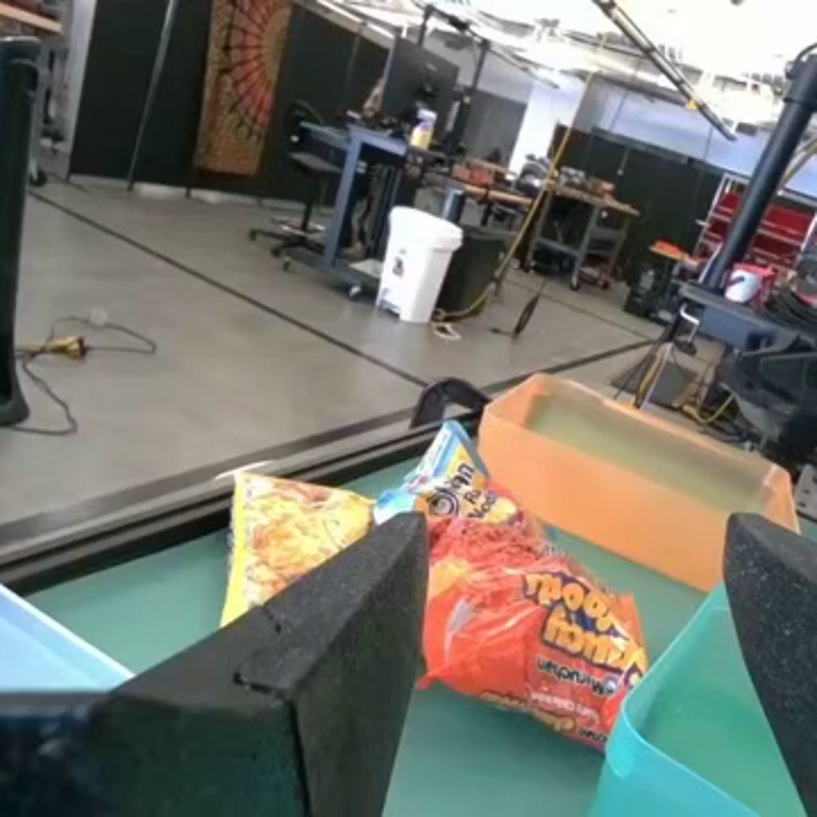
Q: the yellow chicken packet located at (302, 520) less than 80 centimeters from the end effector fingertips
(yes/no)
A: Yes
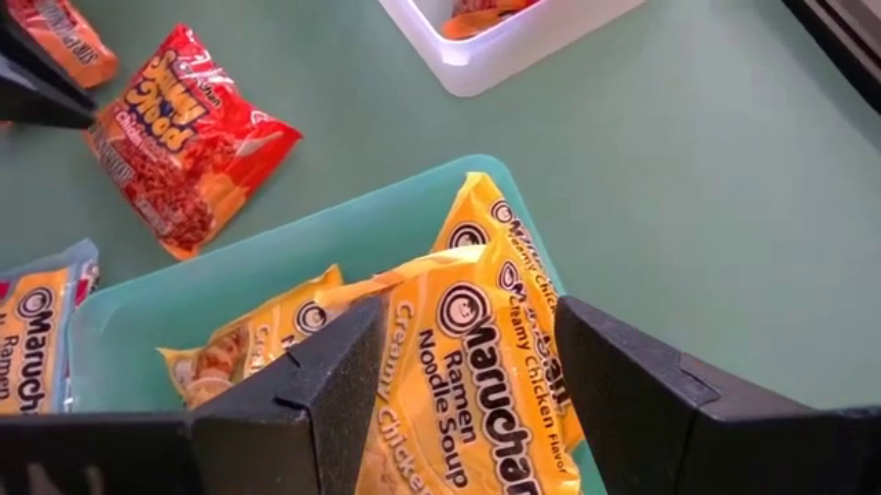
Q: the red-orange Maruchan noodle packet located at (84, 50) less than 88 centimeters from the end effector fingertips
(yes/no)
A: Yes
